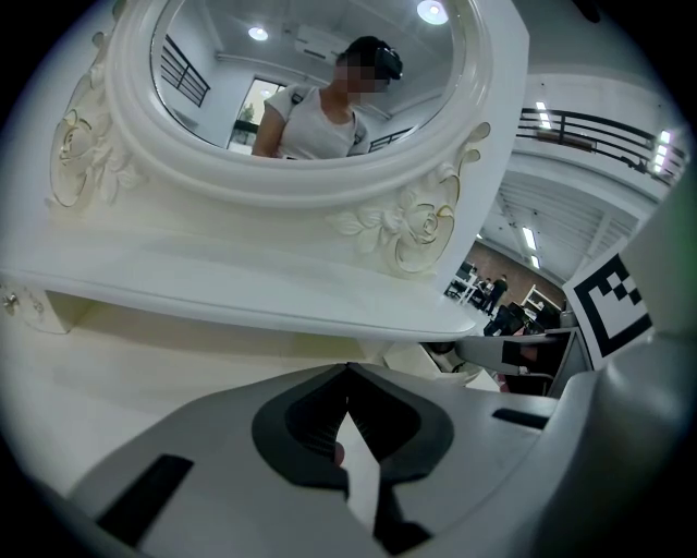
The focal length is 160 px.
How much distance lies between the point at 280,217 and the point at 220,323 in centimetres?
12.8

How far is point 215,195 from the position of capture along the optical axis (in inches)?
4.97

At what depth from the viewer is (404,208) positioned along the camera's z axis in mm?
215

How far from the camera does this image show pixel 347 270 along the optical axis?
0.740 feet

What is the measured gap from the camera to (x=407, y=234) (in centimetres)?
22.5

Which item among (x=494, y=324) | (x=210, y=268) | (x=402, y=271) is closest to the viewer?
(x=210, y=268)

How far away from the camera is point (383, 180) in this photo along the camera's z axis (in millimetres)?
173

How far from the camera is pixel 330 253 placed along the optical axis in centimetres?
21.6

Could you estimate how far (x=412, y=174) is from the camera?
0.180m

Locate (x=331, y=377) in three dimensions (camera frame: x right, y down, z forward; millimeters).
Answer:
(-9, 55, 86)

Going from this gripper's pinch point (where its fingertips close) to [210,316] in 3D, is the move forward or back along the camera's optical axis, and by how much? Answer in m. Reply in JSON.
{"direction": "back", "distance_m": 0.025}

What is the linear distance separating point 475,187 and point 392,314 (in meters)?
0.343

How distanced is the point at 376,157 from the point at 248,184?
137 millimetres

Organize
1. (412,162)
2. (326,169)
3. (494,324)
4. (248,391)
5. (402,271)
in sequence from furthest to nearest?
(494,324) > (402,271) > (412,162) > (326,169) > (248,391)

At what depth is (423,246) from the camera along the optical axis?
0.826 ft

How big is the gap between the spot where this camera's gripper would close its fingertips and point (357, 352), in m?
0.121

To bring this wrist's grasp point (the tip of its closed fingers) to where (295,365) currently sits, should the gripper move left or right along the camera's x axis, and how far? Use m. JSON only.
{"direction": "left", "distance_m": 0.066}

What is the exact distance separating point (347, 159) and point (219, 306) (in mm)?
178

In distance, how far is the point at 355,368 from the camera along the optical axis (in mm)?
94

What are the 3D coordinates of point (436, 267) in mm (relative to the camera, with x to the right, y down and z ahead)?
(172, -26, 299)

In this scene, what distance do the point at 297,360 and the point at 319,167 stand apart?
8.30 inches

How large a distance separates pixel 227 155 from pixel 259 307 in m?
0.147

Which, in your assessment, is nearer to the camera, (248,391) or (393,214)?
(248,391)

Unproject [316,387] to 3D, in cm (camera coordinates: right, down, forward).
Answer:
(-1.6, 5.4, 7.4)

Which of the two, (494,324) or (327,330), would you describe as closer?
(327,330)

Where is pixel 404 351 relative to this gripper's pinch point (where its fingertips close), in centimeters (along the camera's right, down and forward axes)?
(5.8, 2.8, 6.7)
